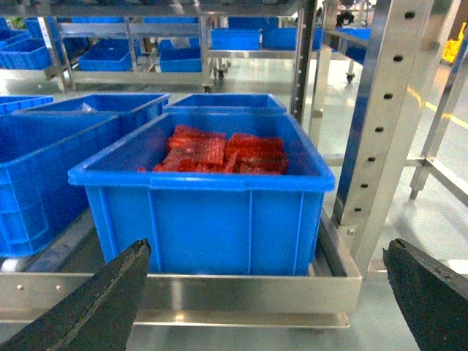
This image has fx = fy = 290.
Where along the depth axis is the perforated steel post at (380,118), counting from the camera in millimetres? A rough figure will do. Tell me briefly.
Answer: 424 mm.
Determine whether the perforated steel post at (380,118) is positioned to the right of the gripper in the frame. (Y/N)
Answer: Y
